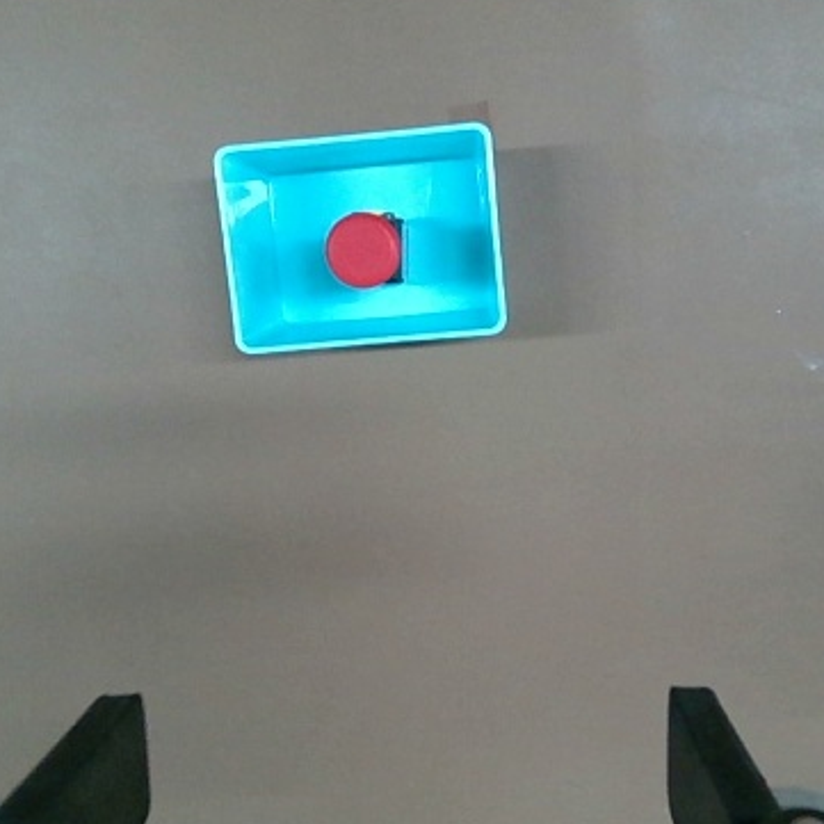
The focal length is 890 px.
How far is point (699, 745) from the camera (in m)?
0.128
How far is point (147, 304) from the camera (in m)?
0.539
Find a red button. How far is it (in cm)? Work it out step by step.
Location: (361, 252)
Edge pixels: (327, 249), (400, 249)
Apparent span = 400 - 327 = 73 px
Actual span: about 3.8 cm
Depth = focal length * actual span / apparent span = 890 * 3.8 / 73 = 46.3 cm
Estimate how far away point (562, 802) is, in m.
0.577
